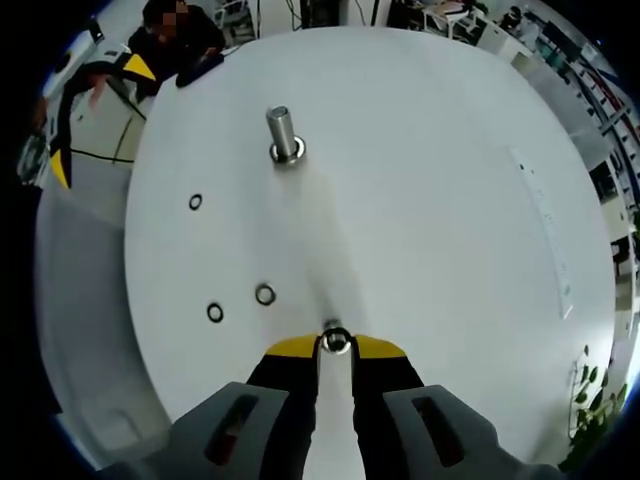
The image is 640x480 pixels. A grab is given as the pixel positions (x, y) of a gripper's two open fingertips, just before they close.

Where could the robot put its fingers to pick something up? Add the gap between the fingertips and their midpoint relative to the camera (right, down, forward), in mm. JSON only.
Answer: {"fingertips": [[261, 145], [307, 132]], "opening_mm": 42, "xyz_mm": [-37, -93, 166]}

